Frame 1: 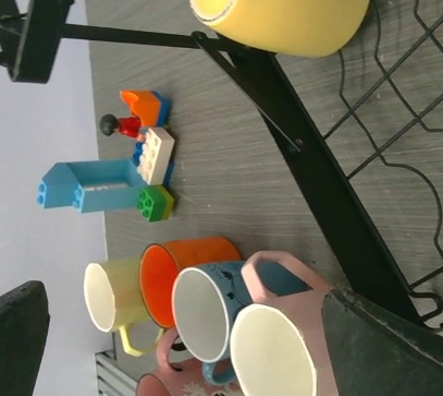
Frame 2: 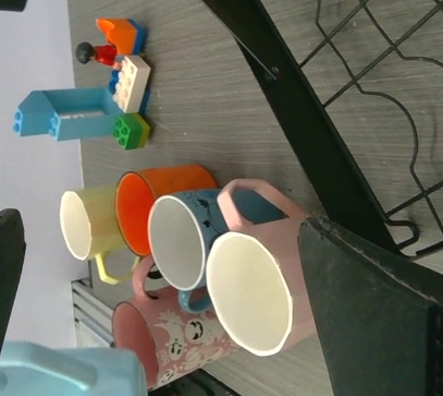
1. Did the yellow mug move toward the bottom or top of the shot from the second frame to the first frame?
Bottom
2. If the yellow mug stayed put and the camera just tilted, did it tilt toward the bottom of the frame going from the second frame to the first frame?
No
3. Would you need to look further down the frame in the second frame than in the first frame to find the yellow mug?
No
